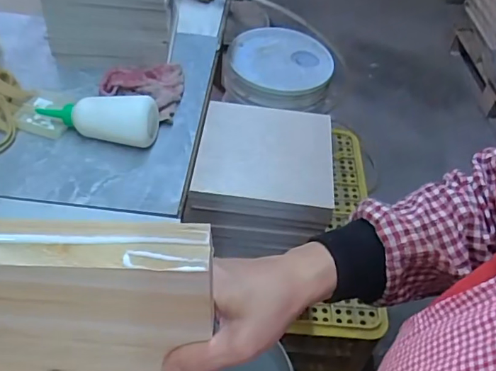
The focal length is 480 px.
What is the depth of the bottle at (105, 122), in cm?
60.9
